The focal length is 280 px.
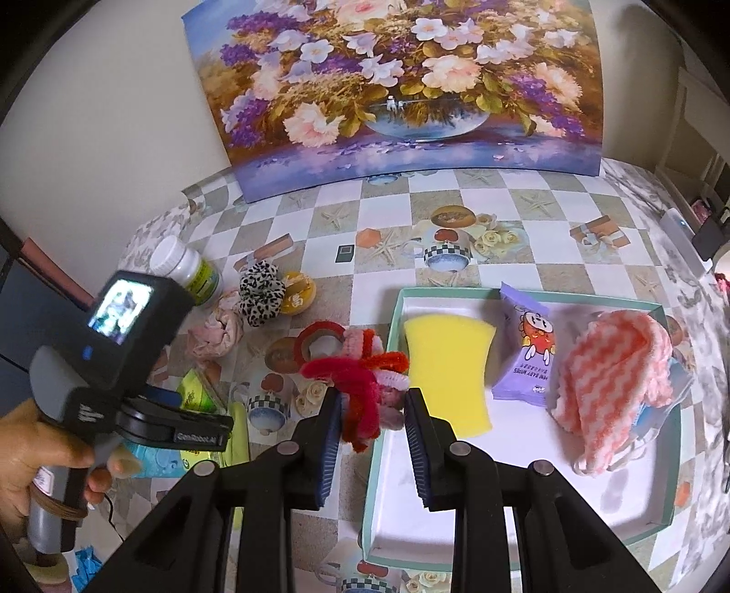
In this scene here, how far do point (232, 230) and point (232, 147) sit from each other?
0.456 feet

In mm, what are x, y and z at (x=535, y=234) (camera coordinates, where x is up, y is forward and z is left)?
(101, 272, -191)

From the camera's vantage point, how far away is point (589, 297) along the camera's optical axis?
0.654ft

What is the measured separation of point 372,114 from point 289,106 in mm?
117

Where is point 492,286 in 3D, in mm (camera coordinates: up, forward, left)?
(35, 259, -122)

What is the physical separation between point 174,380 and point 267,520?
343mm

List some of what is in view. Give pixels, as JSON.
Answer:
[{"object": "tray", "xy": [524, 467]}]

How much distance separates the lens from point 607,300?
0.646 ft

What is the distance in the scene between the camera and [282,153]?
35.1 centimetres

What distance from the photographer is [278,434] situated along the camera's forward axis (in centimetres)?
24.2

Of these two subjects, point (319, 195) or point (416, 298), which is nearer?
point (416, 298)

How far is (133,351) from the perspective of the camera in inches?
4.28

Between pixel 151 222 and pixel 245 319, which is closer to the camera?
pixel 245 319

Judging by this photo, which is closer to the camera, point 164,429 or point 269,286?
point 164,429

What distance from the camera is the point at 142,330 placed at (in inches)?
4.47

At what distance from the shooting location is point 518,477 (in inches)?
2.55

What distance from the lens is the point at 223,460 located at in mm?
222

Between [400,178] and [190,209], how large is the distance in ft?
1.46
